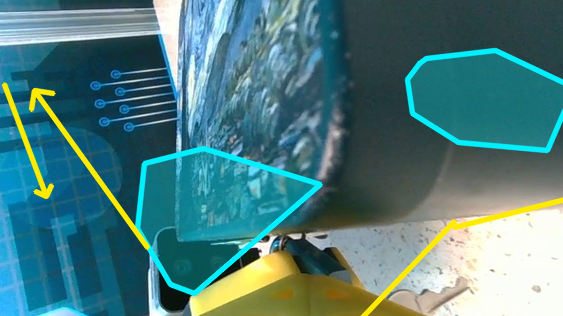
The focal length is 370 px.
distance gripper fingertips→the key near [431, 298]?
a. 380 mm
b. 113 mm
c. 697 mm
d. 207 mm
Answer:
b
